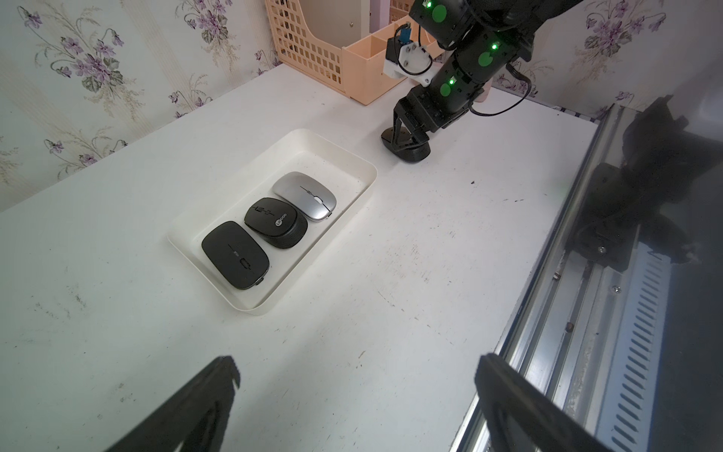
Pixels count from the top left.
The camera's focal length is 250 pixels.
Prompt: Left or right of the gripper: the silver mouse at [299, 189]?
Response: left

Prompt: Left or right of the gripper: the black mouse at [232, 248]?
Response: left

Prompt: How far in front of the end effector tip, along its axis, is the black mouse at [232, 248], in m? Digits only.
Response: 0.230

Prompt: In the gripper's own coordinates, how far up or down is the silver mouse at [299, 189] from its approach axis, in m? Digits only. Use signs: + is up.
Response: -0.057

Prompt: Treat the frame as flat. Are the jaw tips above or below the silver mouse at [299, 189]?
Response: below

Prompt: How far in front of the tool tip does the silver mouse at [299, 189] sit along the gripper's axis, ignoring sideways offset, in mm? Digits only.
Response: 343

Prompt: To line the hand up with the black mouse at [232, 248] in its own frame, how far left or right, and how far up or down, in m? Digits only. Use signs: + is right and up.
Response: (-0.171, -0.097)

